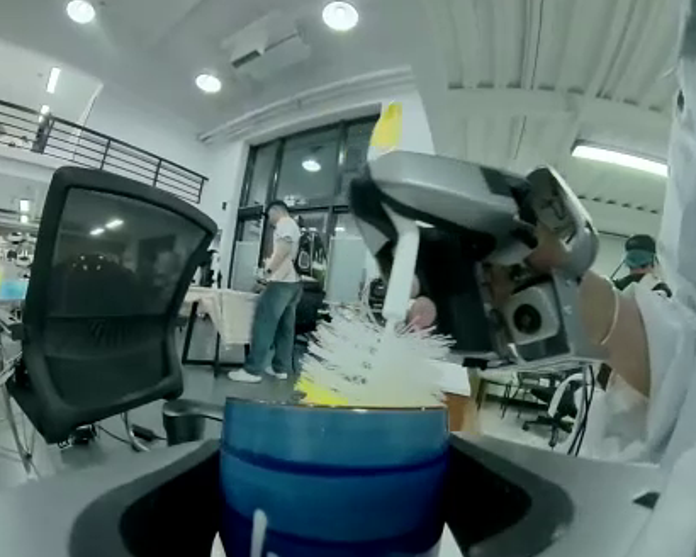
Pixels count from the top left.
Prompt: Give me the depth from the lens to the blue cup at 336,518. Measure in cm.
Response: 4.8 centimetres.

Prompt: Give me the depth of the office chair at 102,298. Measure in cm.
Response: 45.7 centimetres.

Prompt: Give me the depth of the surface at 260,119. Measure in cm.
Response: 497.2 centimetres.

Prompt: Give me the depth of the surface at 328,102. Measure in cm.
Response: 459.7 centimetres.

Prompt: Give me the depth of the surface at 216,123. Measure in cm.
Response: 522.3 centimetres.

